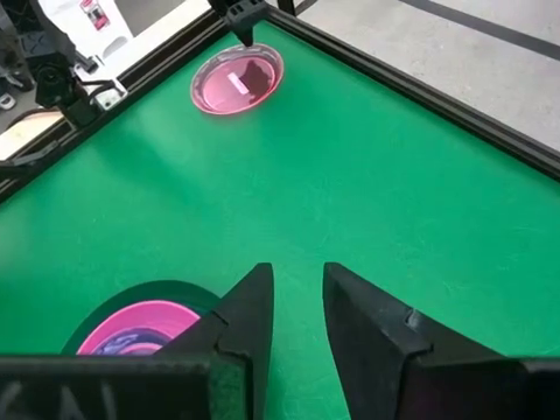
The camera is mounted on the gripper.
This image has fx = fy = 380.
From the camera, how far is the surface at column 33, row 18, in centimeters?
51.0 centimeters.
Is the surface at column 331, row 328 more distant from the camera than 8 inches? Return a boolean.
False
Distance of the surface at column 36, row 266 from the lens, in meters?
0.530 meters.
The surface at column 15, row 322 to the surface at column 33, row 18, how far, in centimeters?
41.6 centimeters.
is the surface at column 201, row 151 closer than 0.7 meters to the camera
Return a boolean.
True
